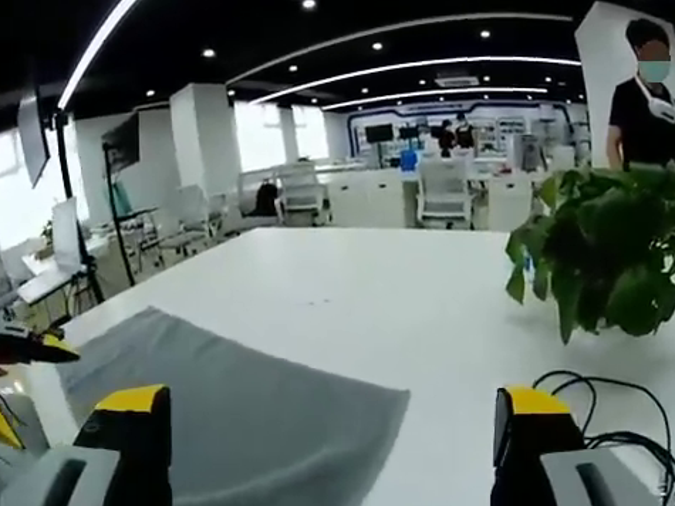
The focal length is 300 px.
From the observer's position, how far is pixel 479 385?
0.36 m

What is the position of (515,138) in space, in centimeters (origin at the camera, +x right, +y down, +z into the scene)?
(201.8, -129.2, 279.8)

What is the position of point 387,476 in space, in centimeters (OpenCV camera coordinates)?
(5.6, 23.8, 25.3)

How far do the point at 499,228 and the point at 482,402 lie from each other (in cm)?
245.2

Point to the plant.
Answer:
[614, 246]

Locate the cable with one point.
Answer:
[614,410]

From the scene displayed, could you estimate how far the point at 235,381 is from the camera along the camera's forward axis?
426 mm

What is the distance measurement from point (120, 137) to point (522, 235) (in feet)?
7.72

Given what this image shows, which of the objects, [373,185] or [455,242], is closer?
[455,242]

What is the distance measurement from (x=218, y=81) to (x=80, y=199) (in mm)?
3001

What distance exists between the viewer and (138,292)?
2.710 ft

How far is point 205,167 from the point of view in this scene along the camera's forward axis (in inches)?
164.95

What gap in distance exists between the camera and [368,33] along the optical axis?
3.30 m

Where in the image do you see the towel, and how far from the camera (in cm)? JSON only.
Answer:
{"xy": [259, 417], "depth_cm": 35.3}

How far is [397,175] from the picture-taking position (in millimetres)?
2957

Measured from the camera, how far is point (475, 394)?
0.34 m

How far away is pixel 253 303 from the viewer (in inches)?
27.03

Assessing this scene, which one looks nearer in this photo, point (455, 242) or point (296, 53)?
point (455, 242)

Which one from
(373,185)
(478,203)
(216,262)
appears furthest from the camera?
(373,185)

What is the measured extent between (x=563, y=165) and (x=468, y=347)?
288.9 cm
